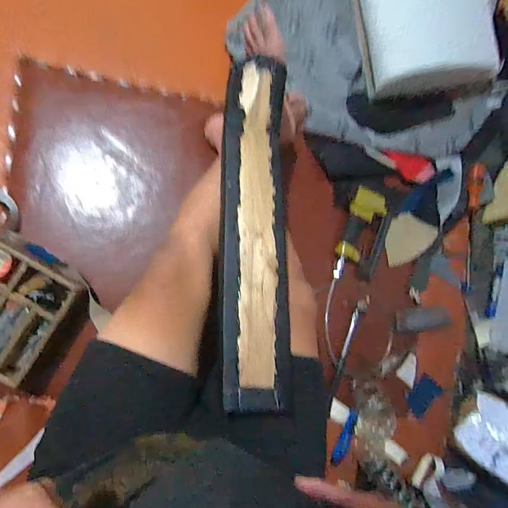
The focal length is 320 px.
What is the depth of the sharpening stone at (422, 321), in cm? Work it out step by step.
Endpoints: (394, 324), (450, 317)
Actual size ~ 13.9 cm
Size in the image = sqrt((450 - 394)**2 + (324 - 317)**2) = 56 px
Distance = focal length * actual size / size in the image = 320 * 13.9 / 56 = 79.4 cm
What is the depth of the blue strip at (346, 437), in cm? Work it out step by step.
Endpoints: (357, 412), (334, 466)
Actual size ~ 13.8 cm
Size in the image = sqrt((357 - 334)**2 + (466 - 412)**2) = 59 px
Distance = focal length * actual size / size in the image = 320 * 13.8 / 59 = 74.8 cm
